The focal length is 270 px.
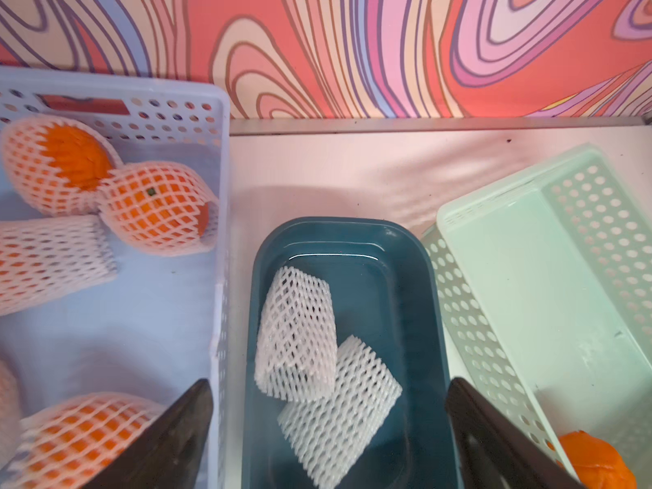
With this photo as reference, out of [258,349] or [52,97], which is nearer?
[258,349]

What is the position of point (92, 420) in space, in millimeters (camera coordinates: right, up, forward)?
(-156, -110, 187)

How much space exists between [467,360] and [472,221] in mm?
162

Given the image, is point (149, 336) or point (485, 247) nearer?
point (149, 336)

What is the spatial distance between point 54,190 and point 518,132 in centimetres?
56.7

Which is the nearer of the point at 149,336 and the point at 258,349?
the point at 258,349

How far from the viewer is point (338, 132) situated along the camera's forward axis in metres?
0.38

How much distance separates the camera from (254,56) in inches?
11.47

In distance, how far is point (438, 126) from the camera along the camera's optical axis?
1.347 feet

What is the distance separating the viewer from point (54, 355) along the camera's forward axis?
238mm

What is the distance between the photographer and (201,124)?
275mm

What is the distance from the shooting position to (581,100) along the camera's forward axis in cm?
44.5

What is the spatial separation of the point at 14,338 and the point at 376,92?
0.45 m

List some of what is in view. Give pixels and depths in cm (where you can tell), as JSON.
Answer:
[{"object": "dark teal tray", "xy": [402, 261], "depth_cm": 28.4}, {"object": "pale blue basket", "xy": [221, 170]}]

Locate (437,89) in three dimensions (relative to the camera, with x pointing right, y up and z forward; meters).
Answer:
(0.156, 0.204, 0.377)

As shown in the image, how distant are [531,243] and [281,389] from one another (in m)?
0.36

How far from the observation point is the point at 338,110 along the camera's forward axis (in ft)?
1.25

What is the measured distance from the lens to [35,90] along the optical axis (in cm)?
22.8
